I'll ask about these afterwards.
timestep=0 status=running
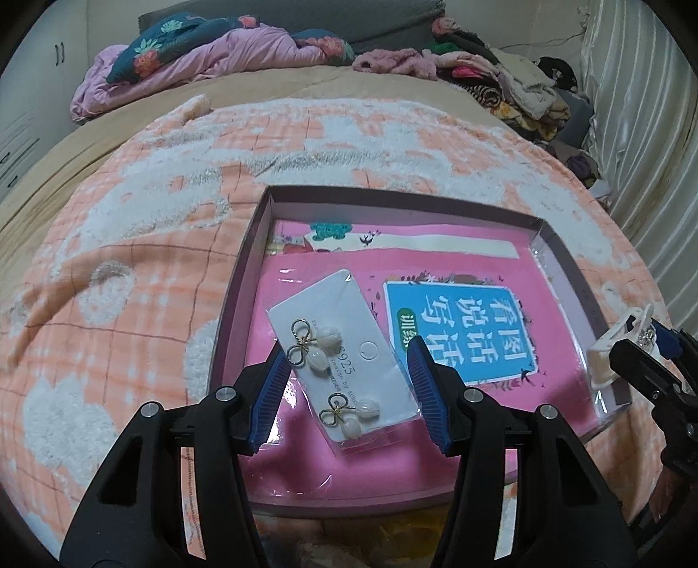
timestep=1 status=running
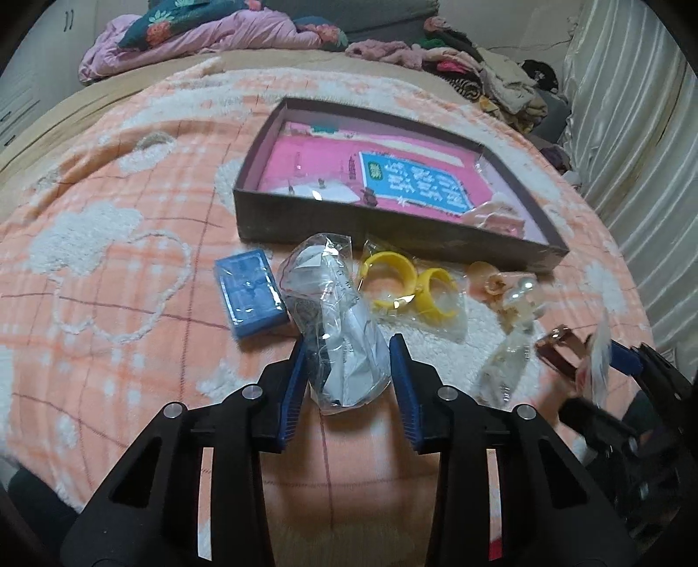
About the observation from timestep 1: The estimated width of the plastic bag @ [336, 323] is 31 mm.
